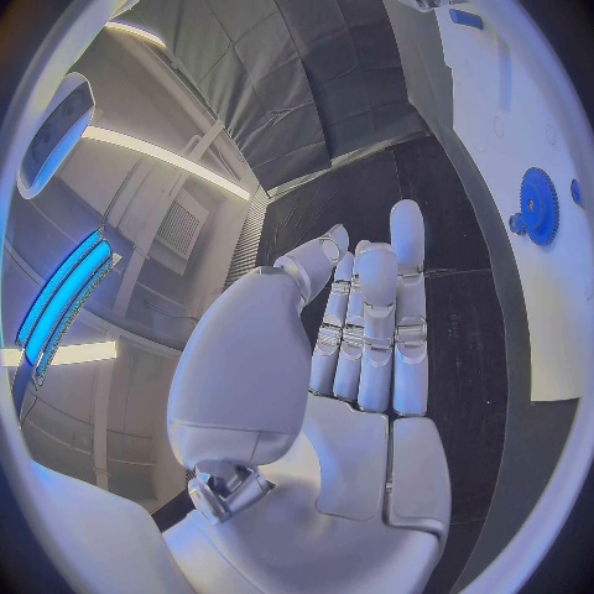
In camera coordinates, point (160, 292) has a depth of 127.0 centimetres.
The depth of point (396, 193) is 71.4 centimetres.
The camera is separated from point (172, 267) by 136.8 centimetres.
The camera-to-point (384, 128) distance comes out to 70.2 centimetres.
